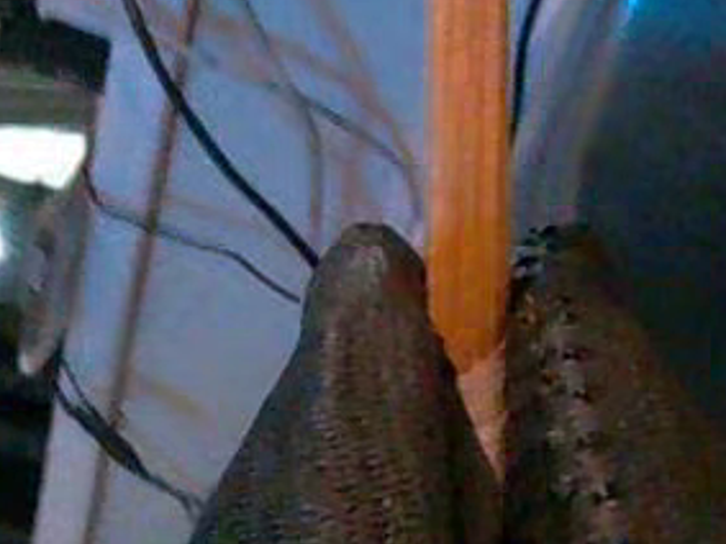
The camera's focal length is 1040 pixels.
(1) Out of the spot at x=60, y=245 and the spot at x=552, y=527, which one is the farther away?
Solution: the spot at x=60, y=245
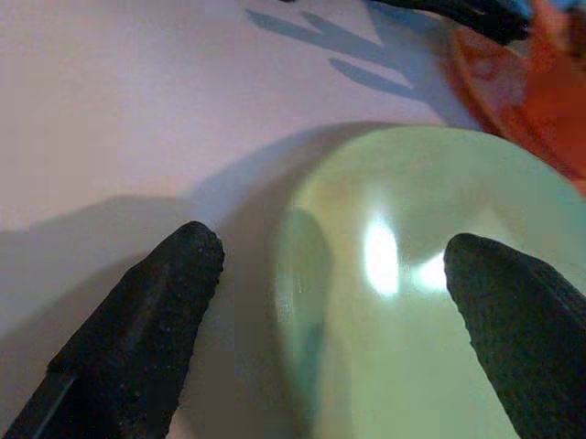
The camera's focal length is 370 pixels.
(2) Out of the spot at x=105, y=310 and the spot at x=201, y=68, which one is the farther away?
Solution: the spot at x=201, y=68
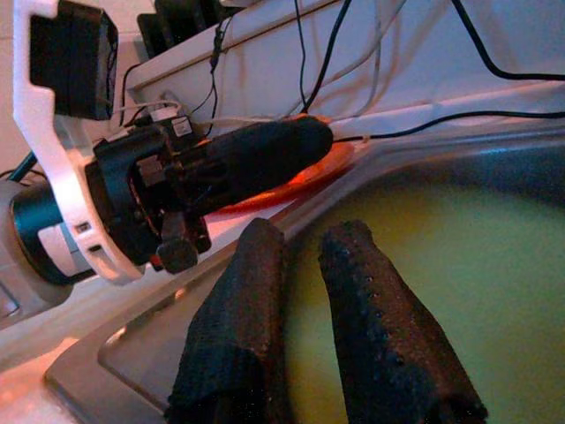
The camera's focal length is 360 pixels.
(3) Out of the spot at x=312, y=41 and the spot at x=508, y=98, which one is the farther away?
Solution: the spot at x=312, y=41
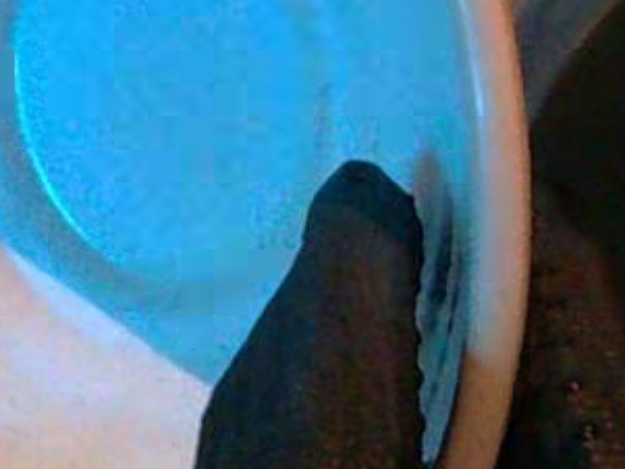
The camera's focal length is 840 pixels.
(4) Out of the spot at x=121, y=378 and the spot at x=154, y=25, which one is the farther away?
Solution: the spot at x=121, y=378
